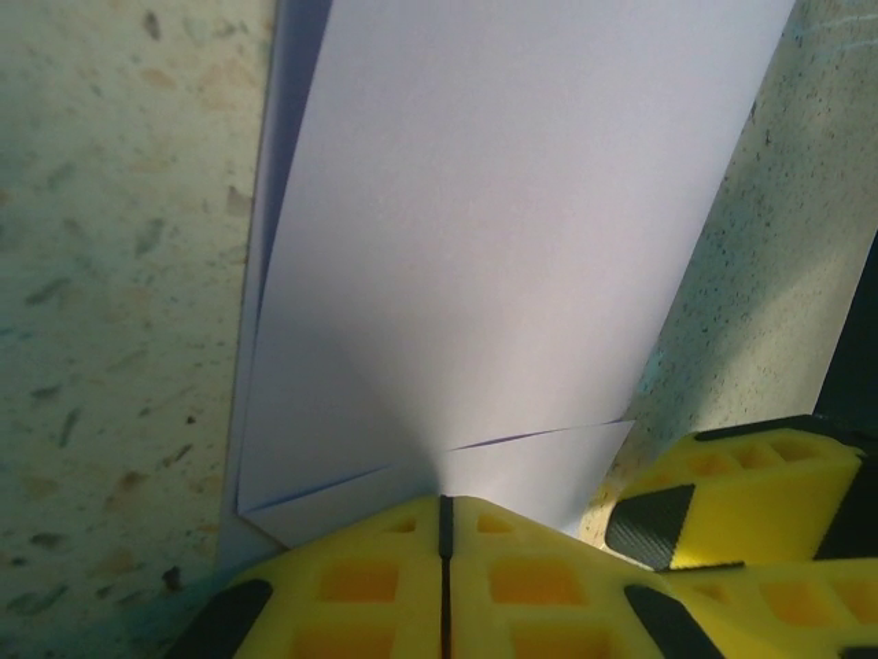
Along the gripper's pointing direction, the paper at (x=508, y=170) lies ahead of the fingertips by 0.6 inches.
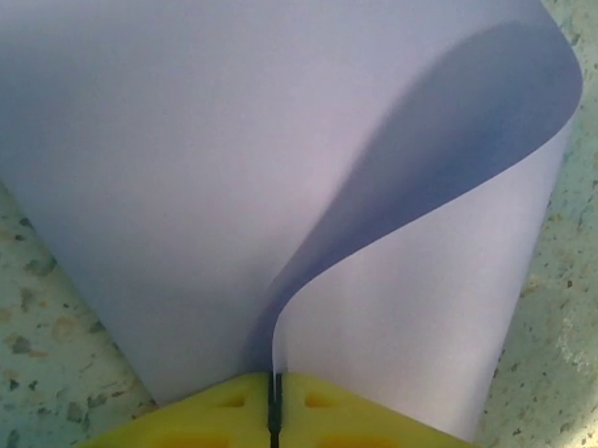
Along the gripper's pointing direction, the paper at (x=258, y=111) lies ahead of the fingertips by 0.5 inches.
